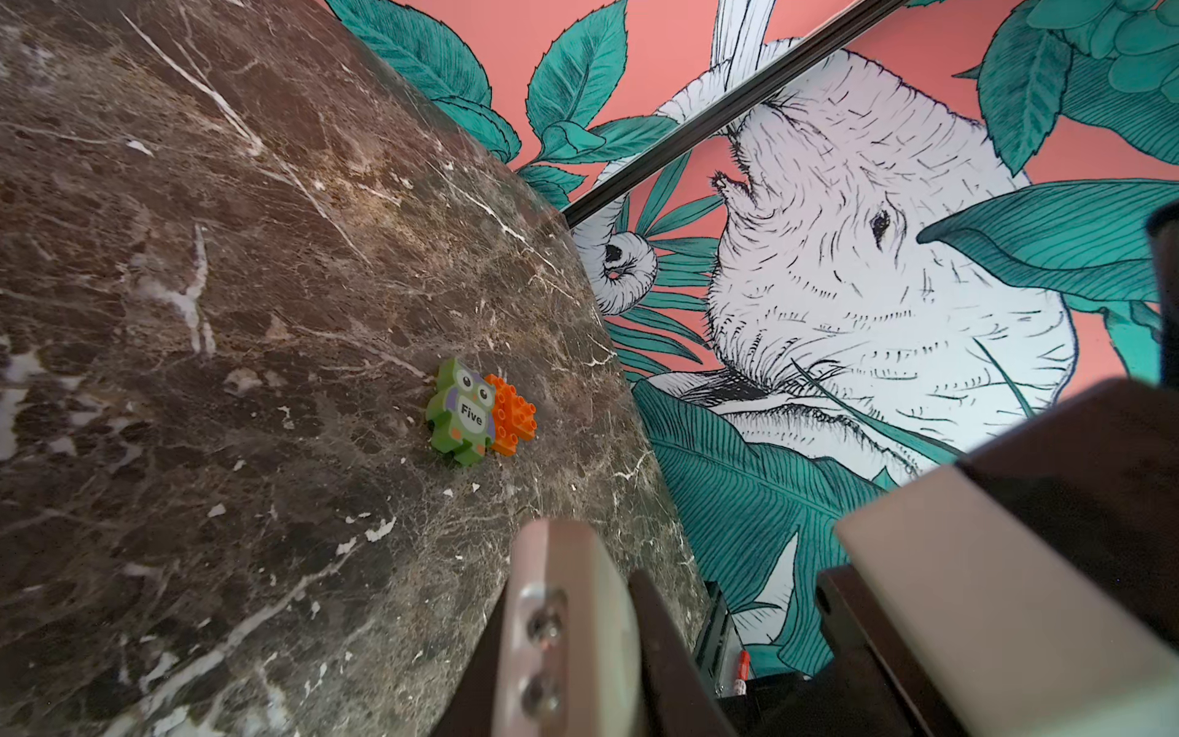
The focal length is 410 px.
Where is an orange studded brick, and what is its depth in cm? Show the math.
Position in the image: (513, 410)
Edge pixels: (509, 384), (515, 452)
Size in pixels = √((515 - 509)² + (452 - 384)²) = 68 px
Real size ≈ 5.8 cm
Distance = focal length × real size / size in pixels = 410 × 5.8 / 68 = 35.0 cm
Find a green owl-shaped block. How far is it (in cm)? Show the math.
Position in the image: (460, 408)
Edge pixels: (451, 452), (475, 375)
Size in pixels = √((475 - 451)² + (452 - 375)²) = 81 px
Real size ≈ 6.5 cm
Distance = focal length × real size / size in pixels = 410 × 6.5 / 81 = 32.9 cm
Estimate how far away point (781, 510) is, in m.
0.690
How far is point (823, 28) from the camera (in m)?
0.709
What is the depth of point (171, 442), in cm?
17.3
